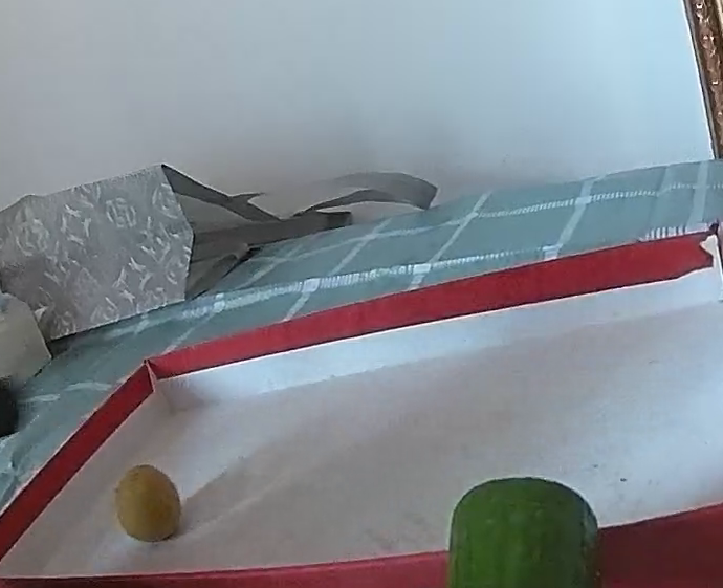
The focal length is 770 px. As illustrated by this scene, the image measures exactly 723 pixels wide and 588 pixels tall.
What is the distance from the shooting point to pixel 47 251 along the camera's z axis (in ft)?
2.266

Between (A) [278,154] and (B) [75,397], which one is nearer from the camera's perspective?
(B) [75,397]

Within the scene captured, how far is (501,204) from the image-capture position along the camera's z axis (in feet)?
2.037

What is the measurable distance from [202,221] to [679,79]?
1.552ft

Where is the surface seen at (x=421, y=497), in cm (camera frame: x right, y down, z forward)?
(2.1, 7.3, 27.4)

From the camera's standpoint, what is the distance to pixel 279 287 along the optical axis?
0.589 meters

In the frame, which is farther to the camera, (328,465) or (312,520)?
(328,465)

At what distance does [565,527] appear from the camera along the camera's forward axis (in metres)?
0.124

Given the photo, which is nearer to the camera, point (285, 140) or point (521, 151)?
point (521, 151)

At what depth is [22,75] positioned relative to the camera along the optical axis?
104.2cm

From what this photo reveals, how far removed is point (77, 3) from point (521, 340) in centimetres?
86.9

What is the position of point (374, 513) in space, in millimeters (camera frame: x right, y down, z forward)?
(4, 79, 276)

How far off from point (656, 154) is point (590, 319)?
474mm

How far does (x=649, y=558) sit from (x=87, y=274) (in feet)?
1.966

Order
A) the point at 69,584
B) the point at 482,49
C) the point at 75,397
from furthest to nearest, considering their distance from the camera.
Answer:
the point at 482,49 → the point at 75,397 → the point at 69,584

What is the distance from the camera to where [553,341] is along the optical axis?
1.147ft

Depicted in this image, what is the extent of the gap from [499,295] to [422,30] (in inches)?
20.55

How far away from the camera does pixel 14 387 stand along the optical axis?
2.069 feet

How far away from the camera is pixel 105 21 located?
954 mm

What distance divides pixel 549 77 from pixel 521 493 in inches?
27.87

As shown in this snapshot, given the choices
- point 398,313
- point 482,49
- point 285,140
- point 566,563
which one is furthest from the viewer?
point 285,140

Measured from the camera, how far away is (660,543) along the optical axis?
175mm

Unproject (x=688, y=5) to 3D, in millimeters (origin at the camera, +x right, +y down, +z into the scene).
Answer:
(266, -258, 600)
